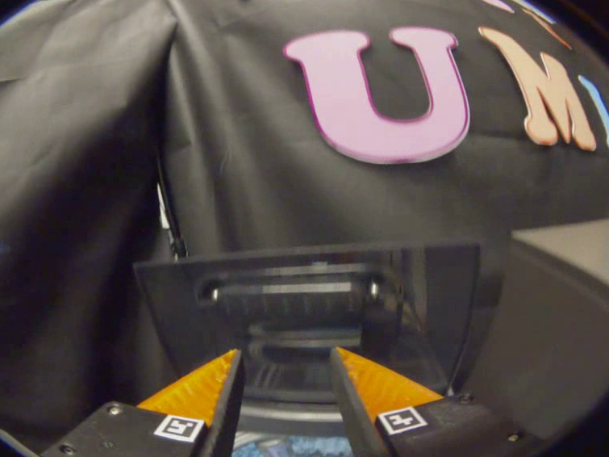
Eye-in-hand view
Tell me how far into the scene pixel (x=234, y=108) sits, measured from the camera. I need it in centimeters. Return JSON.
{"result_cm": 38.9}
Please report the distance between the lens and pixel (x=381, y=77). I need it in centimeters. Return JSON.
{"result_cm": 34.3}
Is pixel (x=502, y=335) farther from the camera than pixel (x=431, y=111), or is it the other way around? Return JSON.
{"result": "pixel (x=431, y=111)"}
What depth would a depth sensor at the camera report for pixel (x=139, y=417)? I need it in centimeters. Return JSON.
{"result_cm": 5.5}
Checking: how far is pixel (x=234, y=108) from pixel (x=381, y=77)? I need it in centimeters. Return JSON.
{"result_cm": 24.7}
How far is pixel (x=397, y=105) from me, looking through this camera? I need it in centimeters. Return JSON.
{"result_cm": 35.0}
